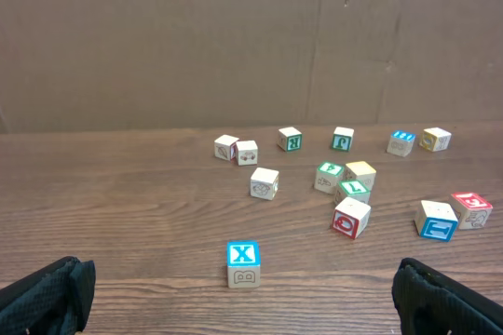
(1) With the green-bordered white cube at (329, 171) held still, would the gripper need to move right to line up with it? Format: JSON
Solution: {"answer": true}
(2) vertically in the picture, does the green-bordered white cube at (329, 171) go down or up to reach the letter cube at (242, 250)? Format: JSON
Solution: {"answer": "down"}
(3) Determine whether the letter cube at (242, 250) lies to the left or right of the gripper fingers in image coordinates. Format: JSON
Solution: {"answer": "right"}
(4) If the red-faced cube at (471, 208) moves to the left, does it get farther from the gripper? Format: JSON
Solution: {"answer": false}
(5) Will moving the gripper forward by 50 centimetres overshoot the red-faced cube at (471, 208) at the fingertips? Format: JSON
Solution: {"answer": true}
